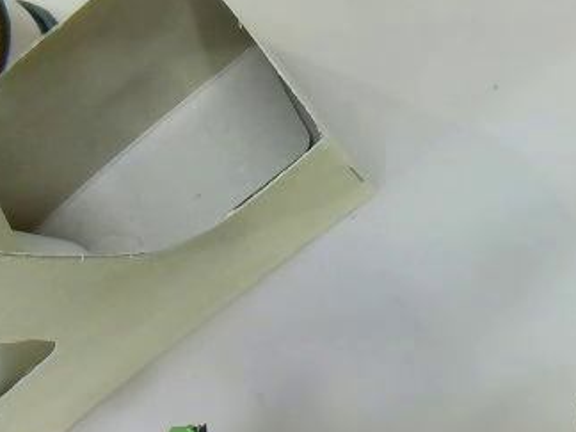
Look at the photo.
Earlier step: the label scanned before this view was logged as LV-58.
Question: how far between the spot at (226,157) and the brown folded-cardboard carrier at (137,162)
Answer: approx 0.043m

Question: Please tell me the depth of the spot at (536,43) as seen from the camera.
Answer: Depth: 0.237m.

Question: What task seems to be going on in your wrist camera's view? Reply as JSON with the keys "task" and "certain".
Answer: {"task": "possibly handling or approaching an open container", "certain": false}

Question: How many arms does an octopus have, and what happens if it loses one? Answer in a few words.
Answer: Eight; a lost one regrows

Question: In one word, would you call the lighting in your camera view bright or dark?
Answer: Bright

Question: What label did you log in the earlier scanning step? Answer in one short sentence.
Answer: The label I logged was LV-58.

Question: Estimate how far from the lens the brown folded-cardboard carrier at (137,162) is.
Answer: The depth is 0.280m.

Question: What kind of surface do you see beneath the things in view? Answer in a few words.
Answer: A plain, whitish surface

